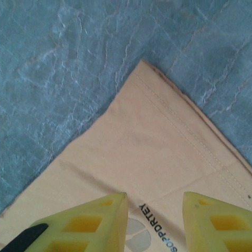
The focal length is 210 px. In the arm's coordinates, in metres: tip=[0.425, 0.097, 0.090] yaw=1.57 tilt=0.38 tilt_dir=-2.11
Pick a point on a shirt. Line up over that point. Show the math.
Shirt: pixel (157, 142)
Where the gripper would land: (184, 147)
Gap right in the picture: about -0.022 m
Gap up in the picture: about 0.002 m
Picture right, in the arm's axes = (cos(yaw), sin(yaw)) = (cos(1.57), sin(1.57)) = (0.001, 1.000)
Picture up, in the arm's axes = (-sin(yaw), cos(yaw)) = (-1.000, 0.001)
Move = gap right * picture right + gap up * picture up = -0.022 * (0.001, 1.000) + 0.002 * (-1.000, 0.001) = (-0.002, -0.022) m
Goal = tip + move = (0.425, 0.097) + (-0.002, -0.022) = (0.423, 0.075) m
Length of the move = sqrt((-0.002)^2 + (-0.022)^2) = 0.022 m
Lined up to begin with (within 0.02 m)? 0.022 >= 0.02, so no
